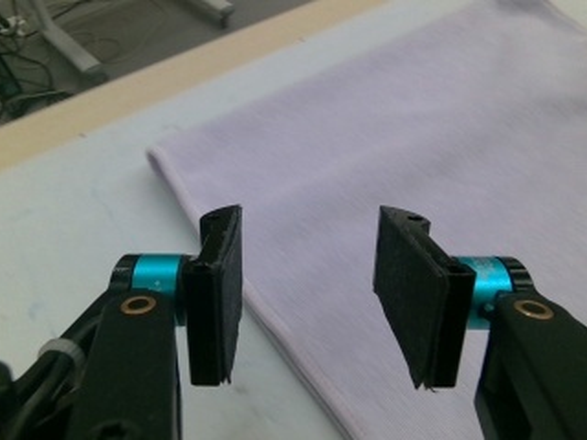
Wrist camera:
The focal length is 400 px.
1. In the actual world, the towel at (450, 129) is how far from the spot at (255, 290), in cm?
18.0 cm
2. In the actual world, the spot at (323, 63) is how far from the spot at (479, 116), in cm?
12.7 cm
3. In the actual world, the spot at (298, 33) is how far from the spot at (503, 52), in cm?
17.5 cm
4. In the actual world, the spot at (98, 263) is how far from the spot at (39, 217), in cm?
5.6 cm
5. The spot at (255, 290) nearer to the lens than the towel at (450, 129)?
yes
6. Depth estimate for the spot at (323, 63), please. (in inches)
12.9 in
